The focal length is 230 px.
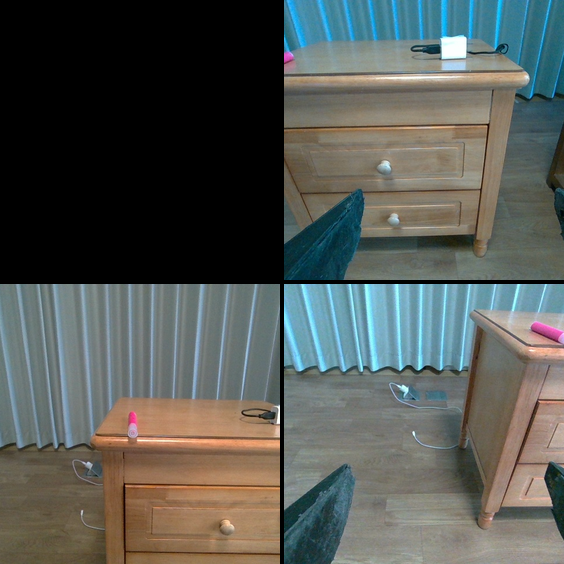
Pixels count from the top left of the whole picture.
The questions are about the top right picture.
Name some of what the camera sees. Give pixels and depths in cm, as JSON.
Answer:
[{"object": "round knob", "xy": [384, 169], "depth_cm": 42.0}]

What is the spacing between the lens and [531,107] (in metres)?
1.386

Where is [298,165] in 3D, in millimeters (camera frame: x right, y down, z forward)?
(-235, 48, 446)

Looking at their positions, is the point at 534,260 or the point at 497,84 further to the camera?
the point at 534,260

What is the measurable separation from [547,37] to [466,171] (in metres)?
1.197

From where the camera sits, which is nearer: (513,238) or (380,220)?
(380,220)

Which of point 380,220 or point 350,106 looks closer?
point 350,106

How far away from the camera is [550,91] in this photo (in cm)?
137.8

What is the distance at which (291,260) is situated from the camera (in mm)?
62

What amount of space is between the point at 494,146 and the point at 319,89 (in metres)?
0.303

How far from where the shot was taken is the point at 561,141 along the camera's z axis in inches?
28.77

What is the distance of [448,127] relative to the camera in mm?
395

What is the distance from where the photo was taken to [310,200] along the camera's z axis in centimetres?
49.8

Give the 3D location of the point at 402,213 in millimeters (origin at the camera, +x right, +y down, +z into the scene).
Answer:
(-47, 163, 514)

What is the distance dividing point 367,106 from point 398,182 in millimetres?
166

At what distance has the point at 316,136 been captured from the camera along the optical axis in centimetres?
41.4

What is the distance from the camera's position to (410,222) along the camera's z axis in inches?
20.79

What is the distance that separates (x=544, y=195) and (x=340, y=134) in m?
0.704
